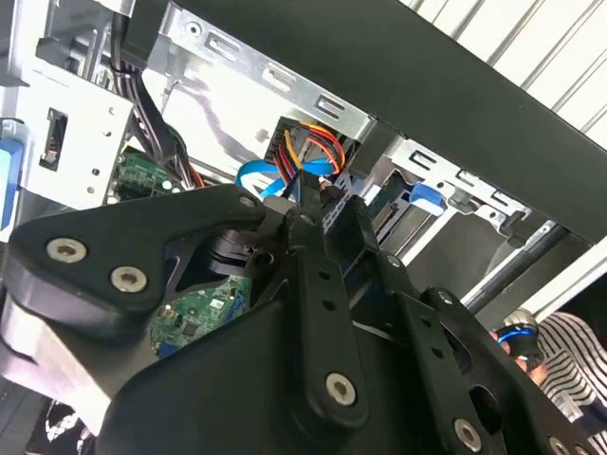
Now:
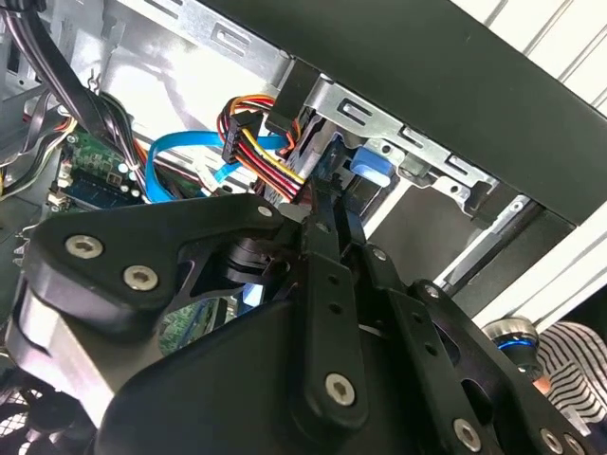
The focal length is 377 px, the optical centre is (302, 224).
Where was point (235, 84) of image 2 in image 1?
[272, 107]
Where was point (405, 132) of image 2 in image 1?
[461, 174]
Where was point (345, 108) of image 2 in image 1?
[415, 157]
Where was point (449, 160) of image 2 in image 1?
[494, 195]
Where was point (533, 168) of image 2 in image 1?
[562, 201]
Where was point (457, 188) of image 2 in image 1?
[495, 214]
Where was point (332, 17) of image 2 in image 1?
[415, 91]
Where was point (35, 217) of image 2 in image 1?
hidden
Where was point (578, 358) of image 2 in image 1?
[569, 346]
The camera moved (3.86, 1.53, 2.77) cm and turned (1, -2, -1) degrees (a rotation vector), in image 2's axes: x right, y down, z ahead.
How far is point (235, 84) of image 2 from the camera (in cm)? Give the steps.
In image 1: (272, 107)
Lens distortion: small
Without the rotation = (272, 107) rotated by (-1, 2, 1) degrees = (287, 114)
Parallax in x = 287 - 235 = 52 px
Pixels from centre = 287 - 302 = -15 px
Depth = (focal length * move right - pixels from centre * move ahead) / parallax = (377 * 3.86 - (-15) * 2.77) / 52 = (1455.22 - (-41.55)) / 52 = 1496.77 / 52 = 28.8 cm
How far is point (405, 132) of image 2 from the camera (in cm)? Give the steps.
In image 1: (461, 174)
Lens distortion: small
Without the rotation = (461, 174) rotated by (-1, 2, 1) degrees = (477, 183)
Parallax in x = 477 - 405 = 72 px
Pixels from centre = 477 - 302 = 175 px
Depth = (focal length * move right - pixels from centre * move ahead) / parallax = (377 * 3.86 - 175 * 2.77) / 72 = (1455.22 - 484.75) / 72 = 970.47 / 72 = 13.5 cm
